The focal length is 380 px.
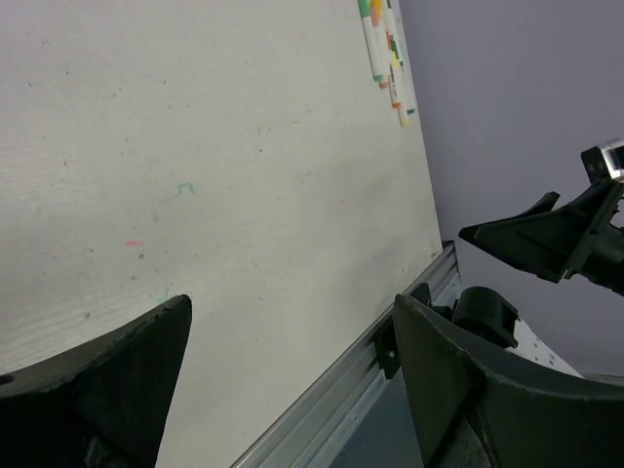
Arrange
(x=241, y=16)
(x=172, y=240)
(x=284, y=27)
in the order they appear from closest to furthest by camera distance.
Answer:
(x=172, y=240) → (x=241, y=16) → (x=284, y=27)

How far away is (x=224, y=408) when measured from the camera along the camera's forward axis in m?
0.310

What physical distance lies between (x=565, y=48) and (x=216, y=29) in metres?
0.584

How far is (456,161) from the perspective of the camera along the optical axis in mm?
757

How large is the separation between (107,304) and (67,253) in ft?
0.133

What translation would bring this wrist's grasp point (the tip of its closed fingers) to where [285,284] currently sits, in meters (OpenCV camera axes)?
(-0.025, 0.023, 0.234)

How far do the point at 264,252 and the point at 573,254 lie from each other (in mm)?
282

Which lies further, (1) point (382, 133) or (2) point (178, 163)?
(1) point (382, 133)

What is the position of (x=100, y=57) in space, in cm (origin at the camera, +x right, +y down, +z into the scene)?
(-14.5, -12.0, 25.0)

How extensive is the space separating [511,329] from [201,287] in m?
0.405

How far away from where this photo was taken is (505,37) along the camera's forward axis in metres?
0.656

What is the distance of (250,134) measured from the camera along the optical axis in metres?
0.358

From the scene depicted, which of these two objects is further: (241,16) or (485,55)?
(485,55)

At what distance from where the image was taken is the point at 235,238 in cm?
33.4

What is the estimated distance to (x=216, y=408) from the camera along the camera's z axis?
0.995 ft

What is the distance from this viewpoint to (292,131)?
1.351 ft

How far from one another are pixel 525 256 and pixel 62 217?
373mm

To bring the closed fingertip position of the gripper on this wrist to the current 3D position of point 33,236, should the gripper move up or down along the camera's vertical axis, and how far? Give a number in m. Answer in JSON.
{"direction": "up", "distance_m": 0.025}

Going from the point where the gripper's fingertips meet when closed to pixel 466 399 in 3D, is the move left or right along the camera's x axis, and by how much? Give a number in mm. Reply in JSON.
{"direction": "right", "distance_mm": 41}

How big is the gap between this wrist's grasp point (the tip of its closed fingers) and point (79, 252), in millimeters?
162

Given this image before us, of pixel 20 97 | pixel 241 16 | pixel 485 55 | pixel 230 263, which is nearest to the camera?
pixel 20 97

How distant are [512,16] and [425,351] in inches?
29.00

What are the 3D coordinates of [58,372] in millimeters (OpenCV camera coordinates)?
(-53, 28, 76)

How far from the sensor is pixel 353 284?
487mm

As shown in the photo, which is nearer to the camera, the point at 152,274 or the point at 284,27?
the point at 152,274

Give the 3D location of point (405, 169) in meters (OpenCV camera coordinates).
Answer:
(0.149, -0.116, 0.653)

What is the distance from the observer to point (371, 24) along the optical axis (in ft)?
1.911
